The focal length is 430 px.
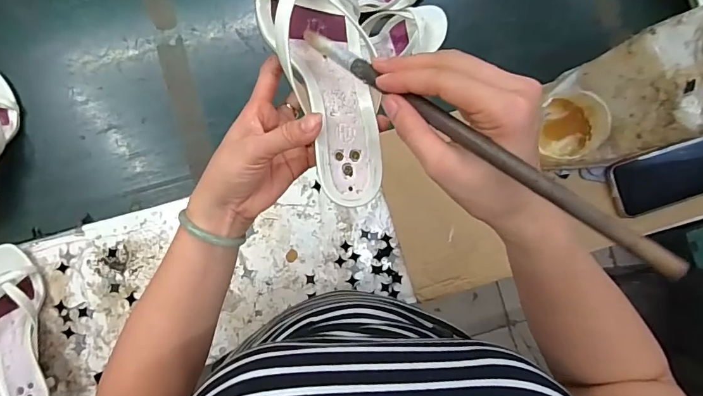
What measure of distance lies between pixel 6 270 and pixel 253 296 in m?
0.320

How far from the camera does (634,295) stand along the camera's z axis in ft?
5.010

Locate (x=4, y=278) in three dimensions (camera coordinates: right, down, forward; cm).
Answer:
(-44.7, 10.4, 51.4)

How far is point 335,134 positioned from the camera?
13.17 inches

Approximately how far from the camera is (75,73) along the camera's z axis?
601 millimetres

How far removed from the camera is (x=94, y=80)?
0.606 metres

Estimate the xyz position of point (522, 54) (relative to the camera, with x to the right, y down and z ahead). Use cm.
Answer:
(24.9, -21.0, 65.6)

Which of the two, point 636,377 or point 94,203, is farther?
point 94,203

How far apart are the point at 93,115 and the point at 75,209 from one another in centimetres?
14.1

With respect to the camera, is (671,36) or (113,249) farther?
(113,249)

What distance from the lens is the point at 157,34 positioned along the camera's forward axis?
0.625 meters

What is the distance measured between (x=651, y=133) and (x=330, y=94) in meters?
0.415

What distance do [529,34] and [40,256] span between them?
76.9 cm

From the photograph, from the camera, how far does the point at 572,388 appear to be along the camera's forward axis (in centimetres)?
37.5

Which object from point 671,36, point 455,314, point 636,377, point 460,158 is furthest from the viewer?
point 455,314

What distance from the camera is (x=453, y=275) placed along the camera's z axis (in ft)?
2.048

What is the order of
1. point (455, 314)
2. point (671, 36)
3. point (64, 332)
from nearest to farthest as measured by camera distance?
point (671, 36)
point (64, 332)
point (455, 314)

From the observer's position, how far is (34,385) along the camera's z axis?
49.3 centimetres

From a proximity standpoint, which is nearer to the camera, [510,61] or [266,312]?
[266,312]

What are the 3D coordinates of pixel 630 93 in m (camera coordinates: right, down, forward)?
(0.328, -0.124, 0.540)

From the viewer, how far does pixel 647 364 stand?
34.7cm

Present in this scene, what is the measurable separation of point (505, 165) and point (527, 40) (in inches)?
20.02

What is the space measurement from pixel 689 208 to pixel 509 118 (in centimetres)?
65.4
